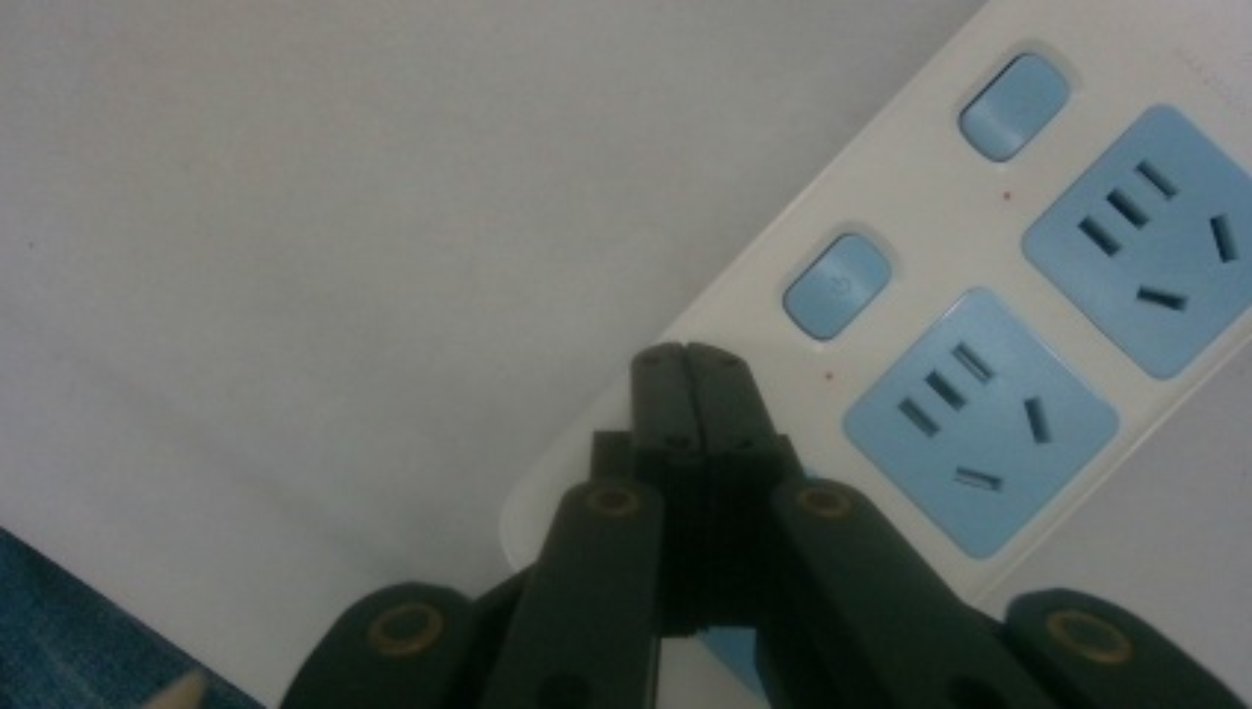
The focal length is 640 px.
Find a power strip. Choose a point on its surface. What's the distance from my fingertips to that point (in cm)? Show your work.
Where the fingertips would meet: pixel (675, 391), depth ≈ 11.2 cm
Power strip: pixel (978, 308), depth ≈ 10.7 cm
Ahead = object depth − fingertip depth = 10.7 − 11.2 = -0.5 cm
Right of the fingertips ≈ 5.0 cm
Down from the fingertips ≈ -1.4 cm
Distance = √(ahead² + right² + down²) = √((-0.5)² + 5.0² + (-1.4)²) = 5.2 cm
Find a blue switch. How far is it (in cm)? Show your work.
Pixel: (1023, 96)
Edges: (974, 147), (1053, 68)
Apparent size = √((1053 − 974)² + (147 − 68)²) = 112 px
Real size ≈ 1.9 cm
Depth = focal length × real size ÷ apparent size = 640 × 1.9 ÷ 112 = 10.9 cm
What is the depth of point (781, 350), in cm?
10.9
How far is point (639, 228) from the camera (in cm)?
13.9
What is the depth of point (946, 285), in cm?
10.7
